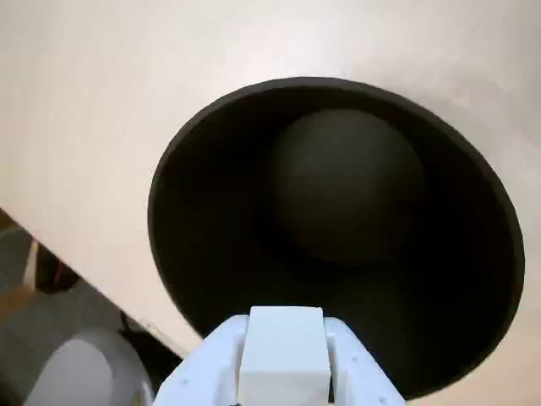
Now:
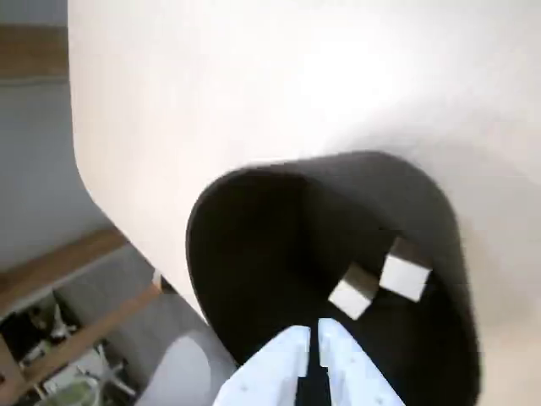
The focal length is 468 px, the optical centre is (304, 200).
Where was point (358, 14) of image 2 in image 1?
out of view
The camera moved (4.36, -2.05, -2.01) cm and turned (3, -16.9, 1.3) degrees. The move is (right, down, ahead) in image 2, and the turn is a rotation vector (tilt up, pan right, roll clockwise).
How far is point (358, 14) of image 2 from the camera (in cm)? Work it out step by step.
Same point in image 1: out of view, so can't triangulate
Estimated depth ~ 20.8 cm
